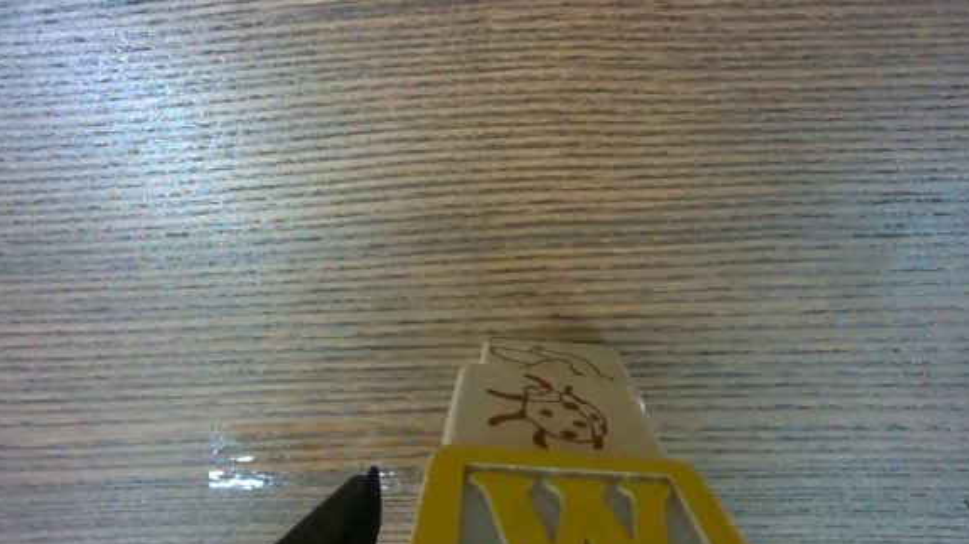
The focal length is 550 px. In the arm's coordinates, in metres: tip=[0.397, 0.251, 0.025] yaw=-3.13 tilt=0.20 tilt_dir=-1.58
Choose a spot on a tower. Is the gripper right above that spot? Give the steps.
Tower: at (546, 504)
Going straight down, the gripper lands at: (500, 417)
Error right in the picture: about 0.005 m
Error up in the picture: about 0.016 m (as if seen from straight overhead; perspective puts the point's pixel below the landing spot)
Picture right, in the arm's axes = (cos(yaw), sin(yaw)) = (cos(-3.13), sin(-3.13)) = (-1.000, -0.012)
Picture up, in the arm's axes = (-sin(yaw), cos(yaw)) = (0.012, -1.000)
Move = error right * picture right + error up * picture up = 0.005 * (-1.000, -0.012) + 0.016 * (0.012, -1.000) = (-0.005, -0.016) m
New position = tip + move = (0.397, 0.251) + (-0.005, -0.016) = (0.392, 0.235) m
Length of the move = sqrt((-0.005)^2 + (-0.016)^2) = 0.017 m
Lined up (within 0.02 m)? 0.017 < 0.02, so yes
